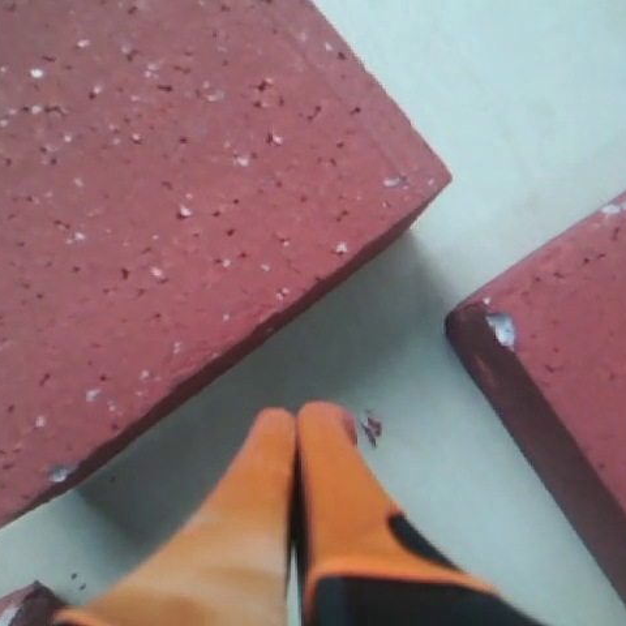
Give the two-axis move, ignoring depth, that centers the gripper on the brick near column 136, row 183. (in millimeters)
left 34; up 45
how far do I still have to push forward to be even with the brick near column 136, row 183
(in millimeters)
34
